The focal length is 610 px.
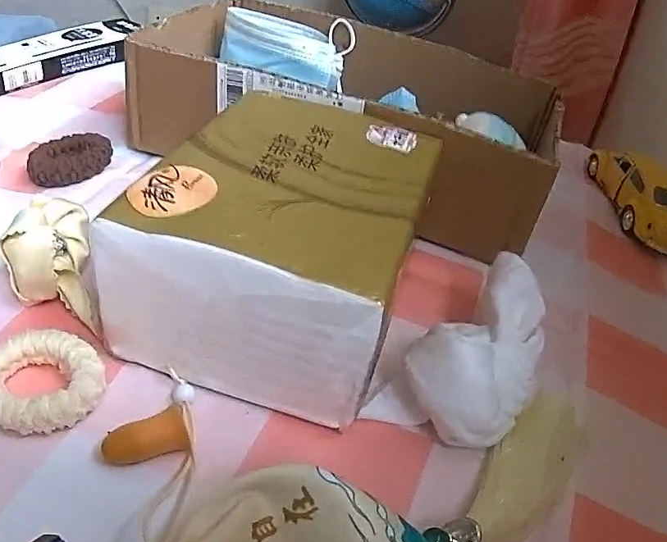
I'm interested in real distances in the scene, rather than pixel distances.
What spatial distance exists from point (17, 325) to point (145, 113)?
0.151m

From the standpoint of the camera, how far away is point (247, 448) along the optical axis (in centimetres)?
19.1

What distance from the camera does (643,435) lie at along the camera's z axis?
22.9 cm

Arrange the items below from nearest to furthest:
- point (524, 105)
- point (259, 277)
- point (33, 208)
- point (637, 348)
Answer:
1. point (259, 277)
2. point (33, 208)
3. point (637, 348)
4. point (524, 105)

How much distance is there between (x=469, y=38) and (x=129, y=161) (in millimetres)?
1073

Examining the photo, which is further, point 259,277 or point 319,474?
point 259,277

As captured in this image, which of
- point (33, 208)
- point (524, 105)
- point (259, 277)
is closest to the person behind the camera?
point (259, 277)

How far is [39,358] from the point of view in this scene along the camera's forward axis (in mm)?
199

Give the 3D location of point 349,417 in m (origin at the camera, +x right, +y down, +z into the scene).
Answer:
(0.005, 0.048, 0.197)

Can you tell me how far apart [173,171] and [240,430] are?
0.301 ft

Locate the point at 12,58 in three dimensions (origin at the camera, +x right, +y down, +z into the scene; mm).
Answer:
(-246, -184, 423)

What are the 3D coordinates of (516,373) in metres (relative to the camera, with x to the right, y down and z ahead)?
(0.065, 0.034, 0.207)

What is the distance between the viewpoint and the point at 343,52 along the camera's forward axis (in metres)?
0.390

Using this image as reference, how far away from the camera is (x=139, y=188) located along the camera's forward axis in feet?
0.643

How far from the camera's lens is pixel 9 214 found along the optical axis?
0.280 m

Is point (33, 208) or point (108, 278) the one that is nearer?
point (108, 278)

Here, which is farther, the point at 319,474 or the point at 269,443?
the point at 269,443

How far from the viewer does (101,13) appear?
1.419 meters

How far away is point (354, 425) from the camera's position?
0.206m

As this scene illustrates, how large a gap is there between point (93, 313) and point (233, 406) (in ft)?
0.219

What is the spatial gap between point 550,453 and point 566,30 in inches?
29.46

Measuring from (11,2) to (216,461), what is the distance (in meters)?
1.740

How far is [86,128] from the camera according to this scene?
14.56 inches
